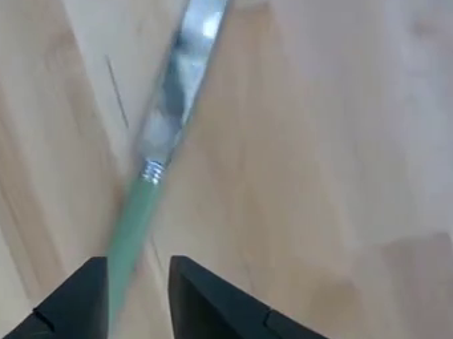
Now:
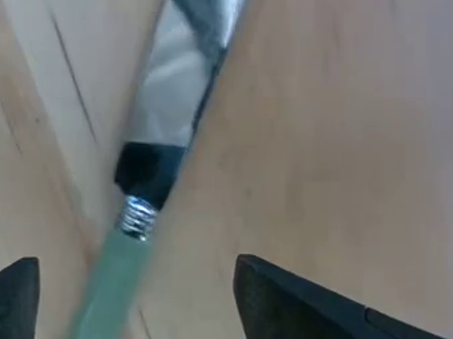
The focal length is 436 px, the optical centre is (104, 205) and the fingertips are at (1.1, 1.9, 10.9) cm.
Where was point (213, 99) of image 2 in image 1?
[197, 104]
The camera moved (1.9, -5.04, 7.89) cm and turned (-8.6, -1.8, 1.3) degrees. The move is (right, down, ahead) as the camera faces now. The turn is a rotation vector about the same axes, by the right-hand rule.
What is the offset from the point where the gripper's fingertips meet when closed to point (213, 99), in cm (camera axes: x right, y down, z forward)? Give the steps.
In image 1: (197, 104)
Lens distortion: small
With the camera's turn undone = (197, 104) rotated by (8.6, 1.8, -1.3) degrees = (213, 29)
Shift in y = 29 - 99 = -70 px
Pixels from centre = 29 - 205 = -176 px
Depth = (focal length · move down - pixels from centre · move ahead) / shift = (436 · (-5.04) - (-176) · 7.89) / (-70) = (-2197.44 - (-1388.64)) / (-70) = -808.8 / (-70) = 11.6 cm
Right of the camera = (x - centre x) · depth / focal length = (213 - 104) · 11.6 / 436 = 2.9 cm
Down from the camera = (y - centre y) · depth / focal length = (99 - 205) · 11.6 / 436 = -2.8 cm
From the fingertips = (right, down, depth) - fingertips = (2.9, -2.8, 11.6) - (1.1, 1.9, 10.9) = (1.8, -4.7, 0.7) cm
Would the fingertips close on that exact spot? no
